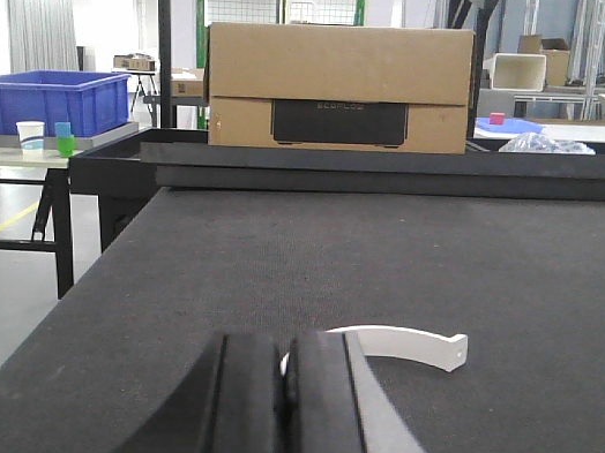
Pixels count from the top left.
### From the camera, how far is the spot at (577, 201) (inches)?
41.1 in, roughly.

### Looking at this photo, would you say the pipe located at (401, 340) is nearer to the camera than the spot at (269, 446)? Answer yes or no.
No

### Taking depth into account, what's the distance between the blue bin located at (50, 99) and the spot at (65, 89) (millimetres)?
Approximately 53 mm.

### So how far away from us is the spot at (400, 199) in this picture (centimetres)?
Approximately 99.7 cm.

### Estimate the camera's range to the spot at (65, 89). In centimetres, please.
Approximately 154.0 cm.

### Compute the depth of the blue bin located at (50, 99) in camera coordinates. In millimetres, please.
About 1546 mm from the camera.

